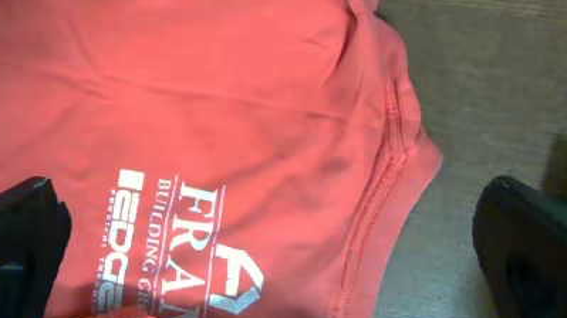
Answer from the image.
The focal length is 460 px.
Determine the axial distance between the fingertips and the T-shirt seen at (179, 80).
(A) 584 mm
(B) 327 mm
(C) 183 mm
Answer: C
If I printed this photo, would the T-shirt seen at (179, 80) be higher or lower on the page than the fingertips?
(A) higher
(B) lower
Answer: A
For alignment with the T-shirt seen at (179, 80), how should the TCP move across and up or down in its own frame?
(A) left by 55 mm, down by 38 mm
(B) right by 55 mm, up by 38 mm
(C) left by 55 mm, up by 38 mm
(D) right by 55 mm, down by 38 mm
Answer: A
